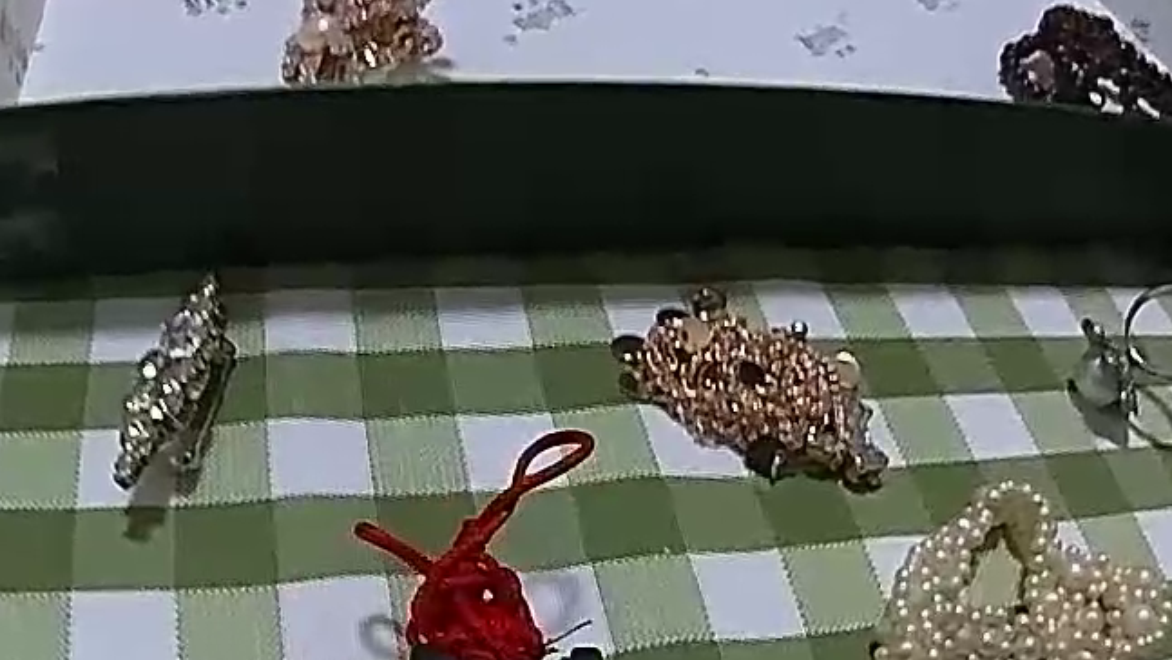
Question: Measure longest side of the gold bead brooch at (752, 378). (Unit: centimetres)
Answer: 4.4 cm

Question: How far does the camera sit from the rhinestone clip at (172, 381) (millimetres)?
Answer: 157 mm

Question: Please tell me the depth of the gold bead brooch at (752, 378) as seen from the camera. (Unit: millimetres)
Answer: 176 mm

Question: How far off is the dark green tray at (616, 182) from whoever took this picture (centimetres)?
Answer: 18.5 cm

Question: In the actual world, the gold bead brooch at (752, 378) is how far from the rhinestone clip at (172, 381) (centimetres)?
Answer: 9.0 cm

